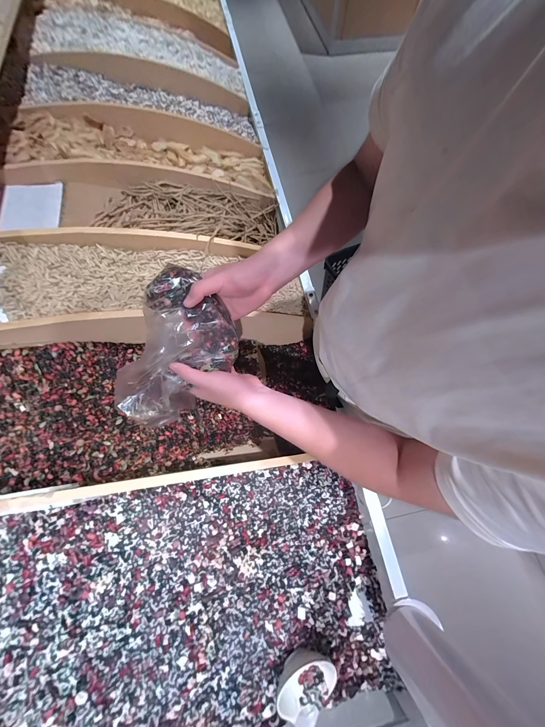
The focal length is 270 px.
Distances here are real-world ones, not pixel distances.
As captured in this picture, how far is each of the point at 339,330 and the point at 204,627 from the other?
533 mm

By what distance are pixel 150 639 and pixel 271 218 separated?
104.3 centimetres

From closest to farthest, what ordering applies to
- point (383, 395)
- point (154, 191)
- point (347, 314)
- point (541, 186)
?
point (541, 186), point (383, 395), point (347, 314), point (154, 191)

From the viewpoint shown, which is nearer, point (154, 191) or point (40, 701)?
point (40, 701)

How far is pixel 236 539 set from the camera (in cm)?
50.4

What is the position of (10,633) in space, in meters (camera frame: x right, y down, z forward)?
(-0.416, 0.428, 0.431)

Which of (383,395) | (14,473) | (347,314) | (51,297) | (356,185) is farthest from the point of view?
(51,297)

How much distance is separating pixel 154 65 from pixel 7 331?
100.3cm

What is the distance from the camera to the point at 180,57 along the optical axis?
3.263 ft

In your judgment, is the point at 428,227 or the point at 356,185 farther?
the point at 356,185

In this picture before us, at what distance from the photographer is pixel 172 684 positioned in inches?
18.05

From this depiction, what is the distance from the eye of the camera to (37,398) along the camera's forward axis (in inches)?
19.41

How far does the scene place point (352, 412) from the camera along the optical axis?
0.560 metres

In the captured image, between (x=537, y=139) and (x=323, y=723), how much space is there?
0.805 m

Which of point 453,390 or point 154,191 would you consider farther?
point 154,191

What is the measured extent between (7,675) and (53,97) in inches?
51.42

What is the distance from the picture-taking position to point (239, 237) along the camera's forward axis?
739mm

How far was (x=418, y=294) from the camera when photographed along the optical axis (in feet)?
0.863

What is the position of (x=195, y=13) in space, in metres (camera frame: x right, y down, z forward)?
(-0.337, -1.528, 1.189)

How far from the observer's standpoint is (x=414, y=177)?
241mm

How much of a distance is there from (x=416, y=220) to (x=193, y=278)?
0.283 meters

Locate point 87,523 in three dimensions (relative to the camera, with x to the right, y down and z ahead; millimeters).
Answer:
(-310, 269, 456)

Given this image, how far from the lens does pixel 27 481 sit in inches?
18.23
